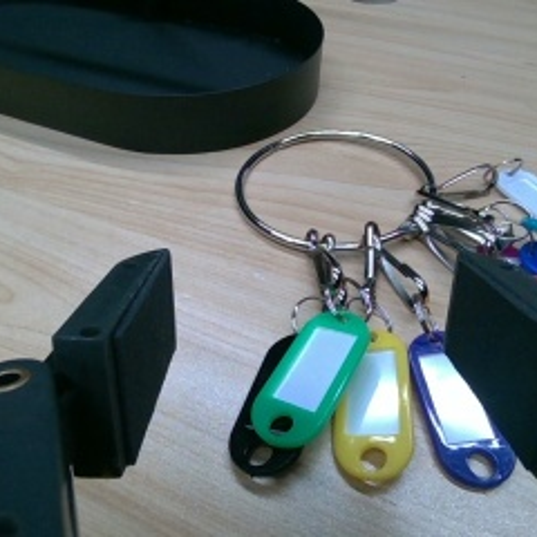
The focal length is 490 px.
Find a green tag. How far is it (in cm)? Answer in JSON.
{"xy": [300, 392], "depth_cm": 13.3}
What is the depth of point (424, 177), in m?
0.22
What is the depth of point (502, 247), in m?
0.17
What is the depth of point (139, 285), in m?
0.09
